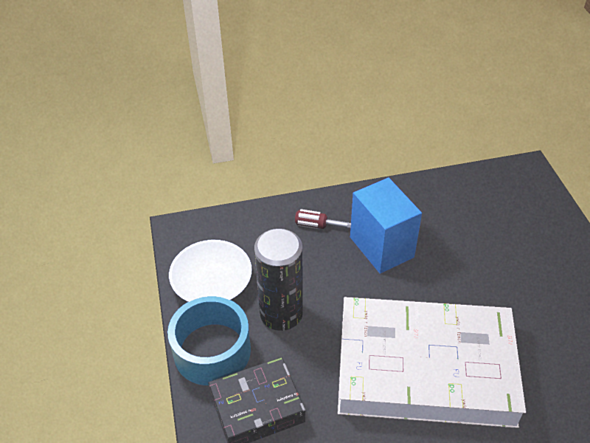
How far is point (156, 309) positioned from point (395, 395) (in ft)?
4.416

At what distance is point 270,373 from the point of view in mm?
796

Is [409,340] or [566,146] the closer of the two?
[409,340]

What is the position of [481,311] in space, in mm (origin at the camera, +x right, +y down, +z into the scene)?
(220, 106, 841)

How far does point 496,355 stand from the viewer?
80.1cm

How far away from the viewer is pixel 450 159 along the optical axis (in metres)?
2.415

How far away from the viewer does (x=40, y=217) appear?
7.420 ft

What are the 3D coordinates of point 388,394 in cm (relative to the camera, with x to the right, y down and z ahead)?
(10.1, 18.6, 77.0)

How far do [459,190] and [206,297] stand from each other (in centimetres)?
40.8

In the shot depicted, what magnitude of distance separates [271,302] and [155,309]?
1.259m

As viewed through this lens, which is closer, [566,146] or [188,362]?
[188,362]

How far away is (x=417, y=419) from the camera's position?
0.788m

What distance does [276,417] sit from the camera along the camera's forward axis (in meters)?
0.761

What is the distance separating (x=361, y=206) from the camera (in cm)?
89.5

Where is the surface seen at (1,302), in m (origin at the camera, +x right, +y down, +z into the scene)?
(-0.840, 0.231, 2.042)

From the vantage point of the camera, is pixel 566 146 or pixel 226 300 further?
pixel 566 146

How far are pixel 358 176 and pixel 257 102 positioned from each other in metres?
0.522

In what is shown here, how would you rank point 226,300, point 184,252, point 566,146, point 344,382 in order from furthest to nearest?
point 566,146 > point 184,252 > point 226,300 > point 344,382

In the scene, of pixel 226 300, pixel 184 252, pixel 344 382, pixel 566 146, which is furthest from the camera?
pixel 566 146

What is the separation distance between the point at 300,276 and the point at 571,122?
202.8cm

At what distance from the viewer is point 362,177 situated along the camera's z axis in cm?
236.3

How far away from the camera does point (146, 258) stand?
2.145 meters

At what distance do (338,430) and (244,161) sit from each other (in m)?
1.712
